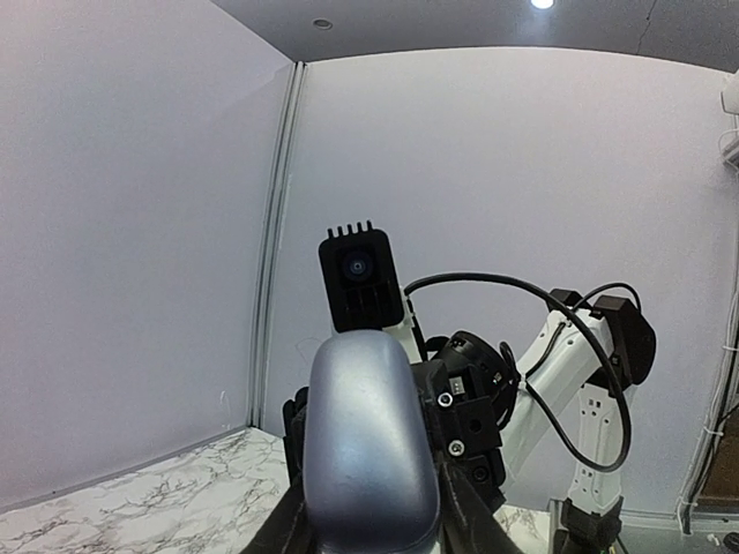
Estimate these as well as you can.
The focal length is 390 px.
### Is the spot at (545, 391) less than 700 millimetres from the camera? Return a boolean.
True

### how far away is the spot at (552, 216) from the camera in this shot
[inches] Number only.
26.4

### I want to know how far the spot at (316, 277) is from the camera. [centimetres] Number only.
88.4

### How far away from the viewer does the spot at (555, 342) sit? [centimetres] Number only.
33.0

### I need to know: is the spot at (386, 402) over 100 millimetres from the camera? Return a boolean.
False

